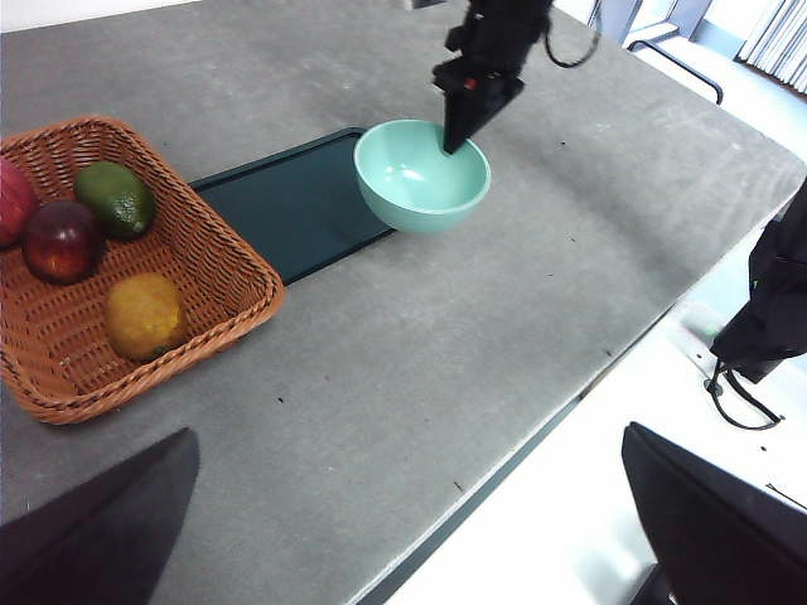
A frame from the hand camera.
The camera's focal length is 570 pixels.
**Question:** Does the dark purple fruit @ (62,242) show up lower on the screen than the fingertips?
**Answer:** No.

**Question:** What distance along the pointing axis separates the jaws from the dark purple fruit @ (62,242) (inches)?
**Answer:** Something like 13.1 in.

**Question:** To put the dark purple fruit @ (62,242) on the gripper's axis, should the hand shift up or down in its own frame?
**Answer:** Move the gripper down.

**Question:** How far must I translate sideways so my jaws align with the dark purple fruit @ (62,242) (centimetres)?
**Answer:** Estimate: 27.5 cm left.

